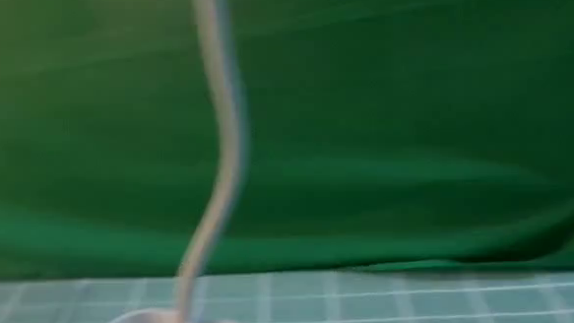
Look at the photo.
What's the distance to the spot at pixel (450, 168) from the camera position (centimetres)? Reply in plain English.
Approximately 64.9cm.
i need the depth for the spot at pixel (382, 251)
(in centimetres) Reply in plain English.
It's about 66.3cm away.
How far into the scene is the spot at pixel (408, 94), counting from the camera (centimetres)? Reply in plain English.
It's roughly 63.6cm from the lens.
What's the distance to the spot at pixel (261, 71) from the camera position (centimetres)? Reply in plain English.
Close to 63.6cm.
